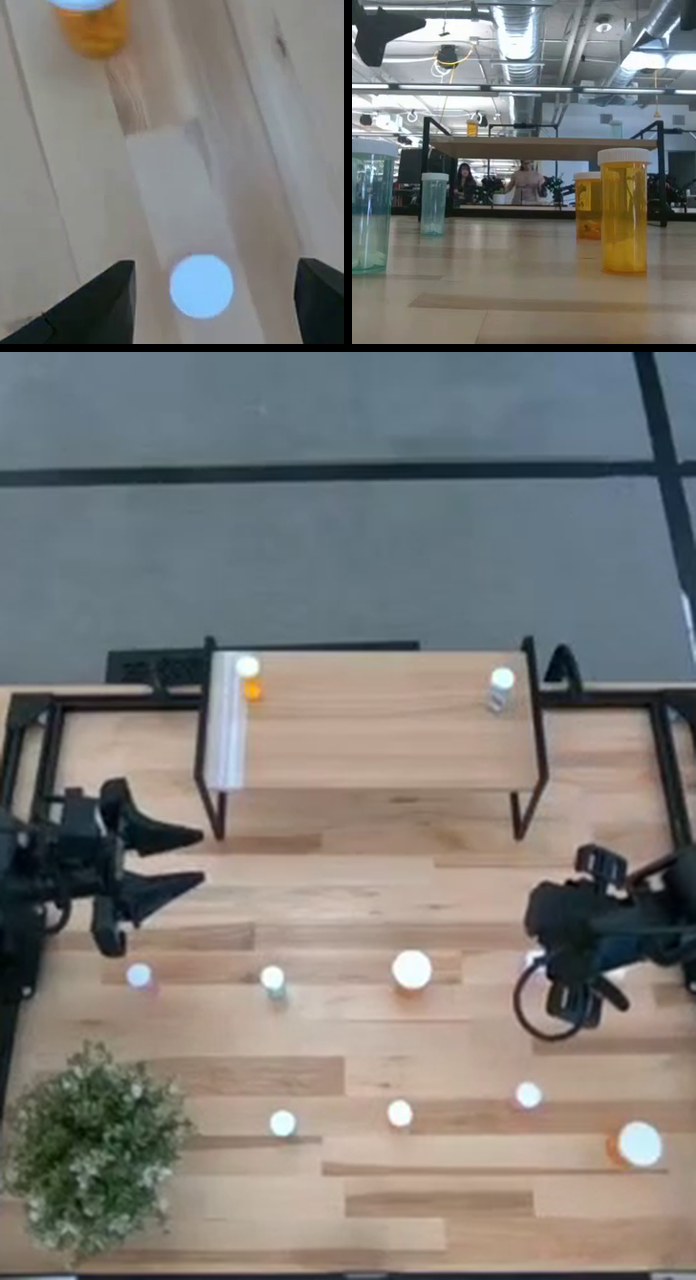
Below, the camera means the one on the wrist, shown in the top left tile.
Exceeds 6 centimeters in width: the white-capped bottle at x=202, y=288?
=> no
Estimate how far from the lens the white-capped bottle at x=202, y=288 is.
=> Its depth is about 0.183 meters.
